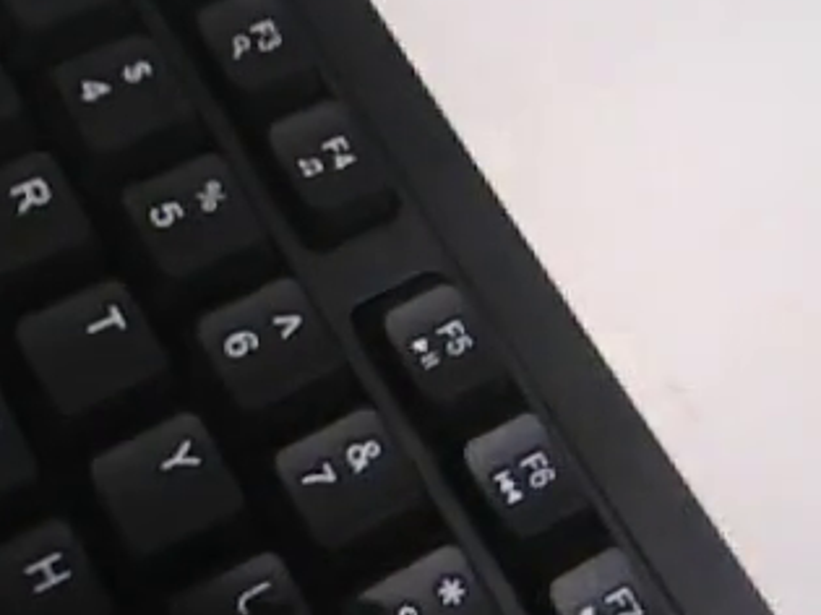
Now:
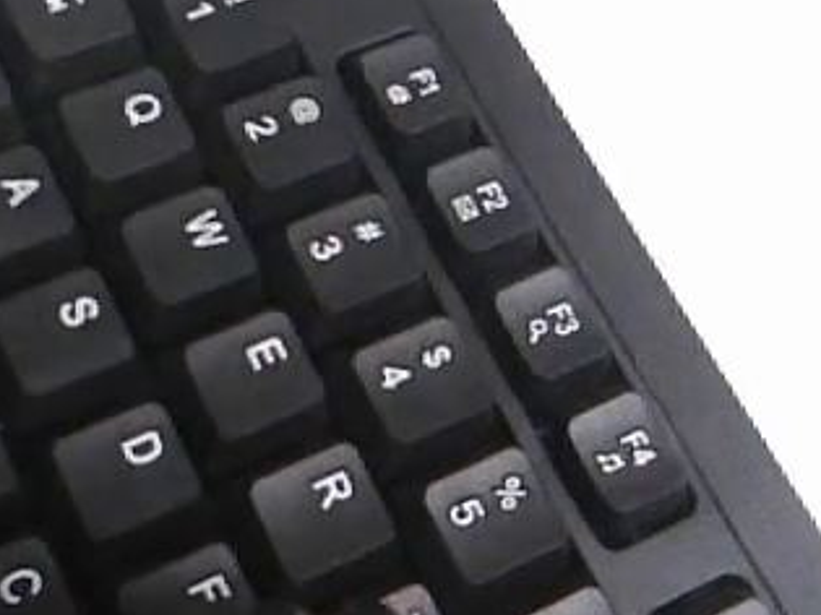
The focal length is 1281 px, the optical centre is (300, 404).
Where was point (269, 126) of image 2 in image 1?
out of view
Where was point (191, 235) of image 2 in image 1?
out of view
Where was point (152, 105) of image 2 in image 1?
out of view
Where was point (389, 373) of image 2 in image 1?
[90, 82]
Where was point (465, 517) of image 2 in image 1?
[165, 214]
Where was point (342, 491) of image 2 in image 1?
[40, 192]
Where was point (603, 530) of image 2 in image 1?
[306, 227]
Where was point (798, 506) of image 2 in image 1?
[501, 202]
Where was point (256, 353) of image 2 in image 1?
out of view
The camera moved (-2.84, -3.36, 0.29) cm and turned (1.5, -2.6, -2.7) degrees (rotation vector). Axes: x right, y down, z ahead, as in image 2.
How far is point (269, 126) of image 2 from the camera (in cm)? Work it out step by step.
Match in image 1: out of view, so can't triangulate
Estimated depth ≈ 17.2 cm
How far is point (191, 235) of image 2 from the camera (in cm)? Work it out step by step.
Match in image 1: out of view, so can't triangulate
Estimated depth ≈ 16.5 cm
